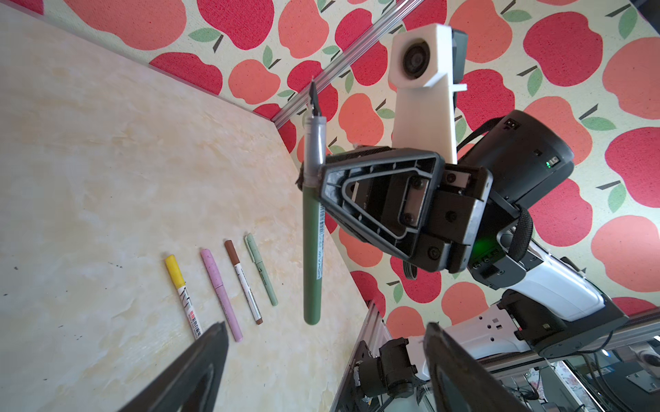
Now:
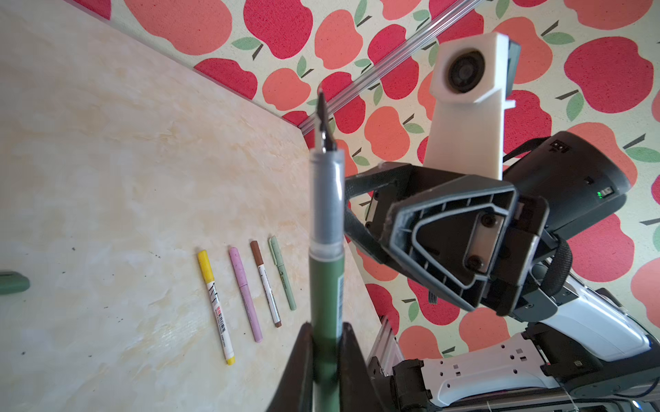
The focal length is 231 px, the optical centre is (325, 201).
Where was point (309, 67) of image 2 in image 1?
[276, 57]
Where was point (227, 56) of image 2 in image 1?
[185, 50]
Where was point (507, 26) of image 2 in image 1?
[469, 6]
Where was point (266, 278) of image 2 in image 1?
[243, 276]
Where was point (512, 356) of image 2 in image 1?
[489, 326]
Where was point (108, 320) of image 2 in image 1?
[64, 339]
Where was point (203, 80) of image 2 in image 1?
[161, 76]
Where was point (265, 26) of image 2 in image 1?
[223, 16]
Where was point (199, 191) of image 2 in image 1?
[163, 194]
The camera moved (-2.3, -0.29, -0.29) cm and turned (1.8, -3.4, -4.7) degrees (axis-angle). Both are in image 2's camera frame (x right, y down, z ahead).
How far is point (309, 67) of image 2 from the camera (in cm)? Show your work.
Match in image 1: (276, 57)
Lens distortion: small, but non-square pixels can throw off triangulation
Estimated depth ≈ 69.5 cm
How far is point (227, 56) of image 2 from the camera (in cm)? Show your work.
Match in image 1: (185, 50)
Lens distortion: small, but non-square pixels can throw off triangulation
Estimated depth ≈ 54.8 cm
